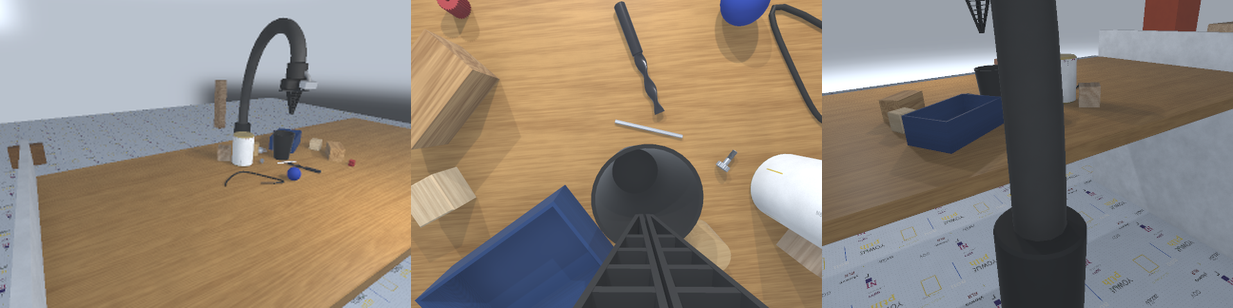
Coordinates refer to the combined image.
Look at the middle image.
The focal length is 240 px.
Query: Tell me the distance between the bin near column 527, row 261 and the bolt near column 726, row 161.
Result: About 0.254 meters.
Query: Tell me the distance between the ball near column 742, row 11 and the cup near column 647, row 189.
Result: About 0.194 meters.
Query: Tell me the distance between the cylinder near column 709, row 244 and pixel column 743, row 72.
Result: About 0.183 meters.
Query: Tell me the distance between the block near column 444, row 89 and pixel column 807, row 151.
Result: About 0.374 meters.
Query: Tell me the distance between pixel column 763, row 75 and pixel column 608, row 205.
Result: About 0.216 meters.
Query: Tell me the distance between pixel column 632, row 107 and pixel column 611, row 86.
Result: About 0.031 meters.
